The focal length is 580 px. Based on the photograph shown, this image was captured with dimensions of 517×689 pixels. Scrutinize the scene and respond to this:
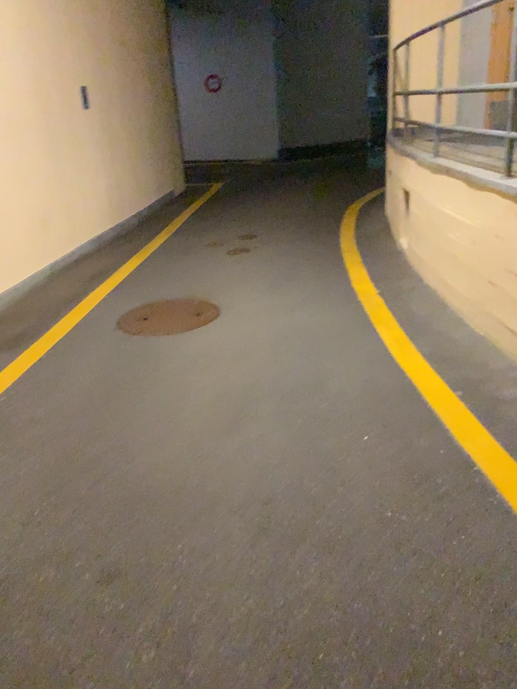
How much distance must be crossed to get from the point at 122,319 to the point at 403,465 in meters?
2.58

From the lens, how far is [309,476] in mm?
2366

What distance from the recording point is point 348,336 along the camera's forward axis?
12.1 feet

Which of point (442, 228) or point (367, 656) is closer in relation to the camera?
point (367, 656)

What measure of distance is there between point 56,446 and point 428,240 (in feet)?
9.73

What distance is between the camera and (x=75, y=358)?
3747mm

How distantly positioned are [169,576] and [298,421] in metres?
1.05

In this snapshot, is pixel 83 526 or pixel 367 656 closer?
pixel 367 656

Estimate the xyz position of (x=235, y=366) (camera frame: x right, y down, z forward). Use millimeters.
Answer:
(-134, 129, 3406)

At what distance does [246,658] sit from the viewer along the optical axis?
1624mm

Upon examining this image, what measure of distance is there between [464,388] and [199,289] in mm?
2533

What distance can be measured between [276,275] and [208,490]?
293 cm

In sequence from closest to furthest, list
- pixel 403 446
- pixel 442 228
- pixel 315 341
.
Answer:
pixel 403 446
pixel 315 341
pixel 442 228

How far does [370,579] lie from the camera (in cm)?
185

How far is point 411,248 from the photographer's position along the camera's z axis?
15.4ft

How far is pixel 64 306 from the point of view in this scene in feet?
15.2

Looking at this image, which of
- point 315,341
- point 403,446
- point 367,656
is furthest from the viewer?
point 315,341

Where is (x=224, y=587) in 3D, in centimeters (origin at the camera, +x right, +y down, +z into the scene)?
(-11, 77, 186)

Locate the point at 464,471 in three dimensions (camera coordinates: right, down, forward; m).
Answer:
(0.82, 0.50, 2.32)

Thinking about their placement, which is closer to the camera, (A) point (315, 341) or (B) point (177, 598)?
(B) point (177, 598)

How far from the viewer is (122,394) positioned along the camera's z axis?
321 centimetres

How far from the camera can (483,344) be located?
11.1 feet

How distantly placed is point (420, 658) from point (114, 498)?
4.18 feet
